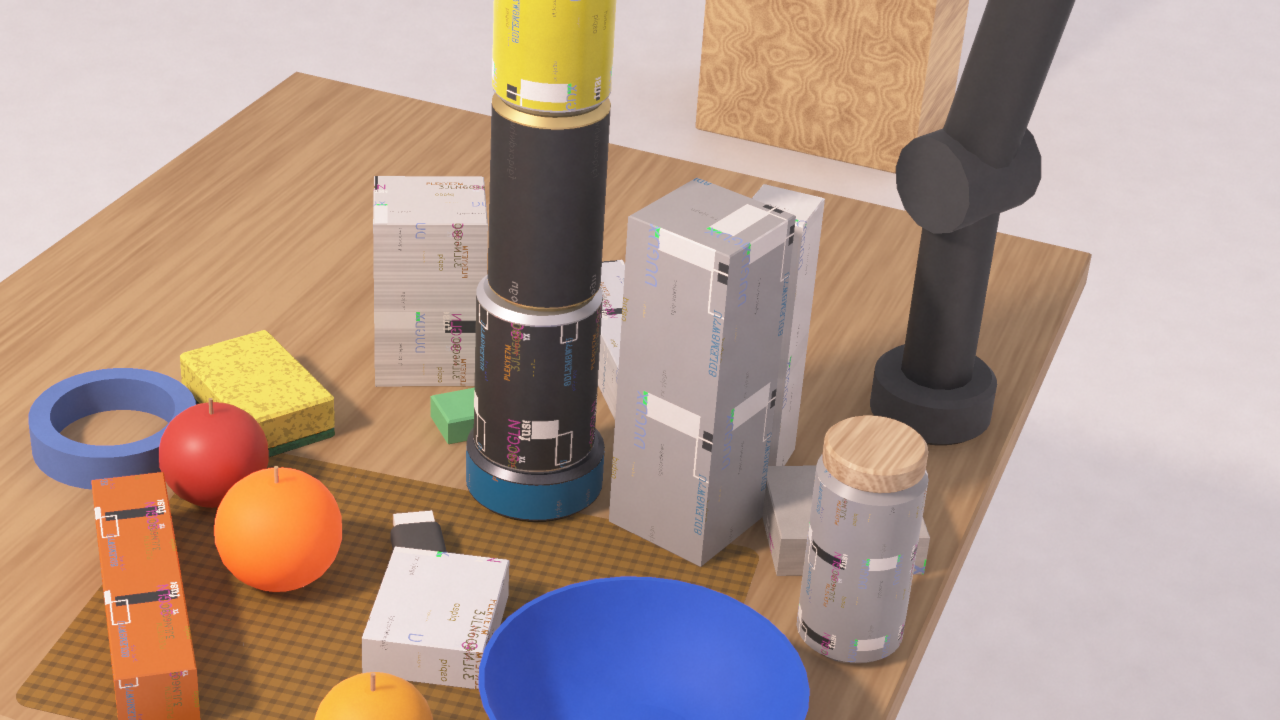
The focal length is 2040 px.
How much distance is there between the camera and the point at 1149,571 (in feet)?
7.383

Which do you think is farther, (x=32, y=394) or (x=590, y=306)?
(x=32, y=394)

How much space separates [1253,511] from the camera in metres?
2.361

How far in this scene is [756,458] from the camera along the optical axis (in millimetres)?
1218

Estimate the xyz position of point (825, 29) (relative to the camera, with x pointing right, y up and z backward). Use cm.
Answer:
(27.1, 48.4, -298.2)

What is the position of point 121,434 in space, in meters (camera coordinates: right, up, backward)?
(-0.329, -0.047, -1.292)

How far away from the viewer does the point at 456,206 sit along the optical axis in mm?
1317

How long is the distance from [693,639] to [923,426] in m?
0.288

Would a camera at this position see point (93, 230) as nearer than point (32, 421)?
No

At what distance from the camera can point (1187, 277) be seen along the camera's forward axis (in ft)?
9.296

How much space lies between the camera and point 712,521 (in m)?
1.200

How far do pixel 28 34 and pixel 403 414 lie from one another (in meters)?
2.213

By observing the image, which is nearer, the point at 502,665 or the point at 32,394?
the point at 502,665

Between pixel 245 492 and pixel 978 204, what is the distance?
47.0 centimetres

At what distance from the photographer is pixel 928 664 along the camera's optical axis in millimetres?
2093

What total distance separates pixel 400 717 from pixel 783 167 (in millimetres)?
2120

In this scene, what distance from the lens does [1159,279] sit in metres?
2.824
